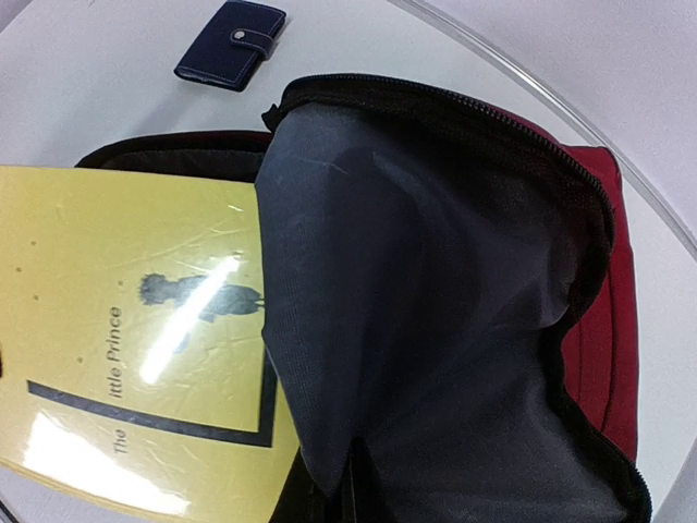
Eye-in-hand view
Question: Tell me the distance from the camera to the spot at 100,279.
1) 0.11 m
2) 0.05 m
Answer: 1) 0.11 m

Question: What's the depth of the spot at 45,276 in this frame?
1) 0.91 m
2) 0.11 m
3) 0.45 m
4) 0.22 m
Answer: 2) 0.11 m

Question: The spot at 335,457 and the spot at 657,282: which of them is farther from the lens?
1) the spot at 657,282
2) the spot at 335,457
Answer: 1) the spot at 657,282

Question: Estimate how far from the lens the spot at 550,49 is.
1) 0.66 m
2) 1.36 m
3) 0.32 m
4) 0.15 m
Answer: 3) 0.32 m

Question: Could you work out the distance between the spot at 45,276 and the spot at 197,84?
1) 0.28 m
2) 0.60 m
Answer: 1) 0.28 m

